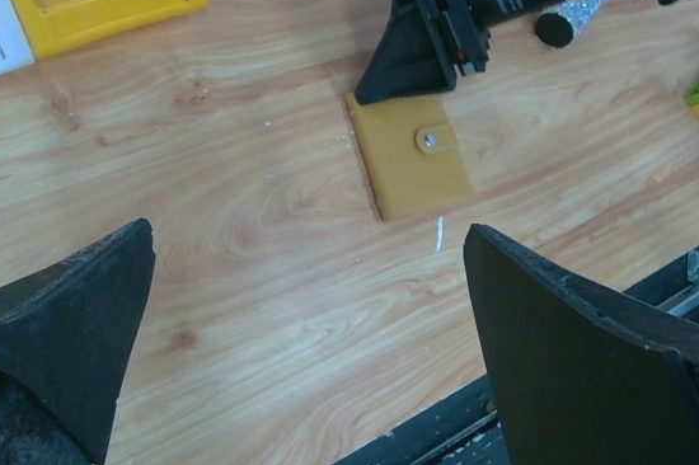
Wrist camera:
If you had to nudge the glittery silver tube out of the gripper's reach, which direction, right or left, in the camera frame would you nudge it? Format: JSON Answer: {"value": "right"}
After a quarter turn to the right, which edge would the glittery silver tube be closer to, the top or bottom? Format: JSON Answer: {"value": "bottom"}
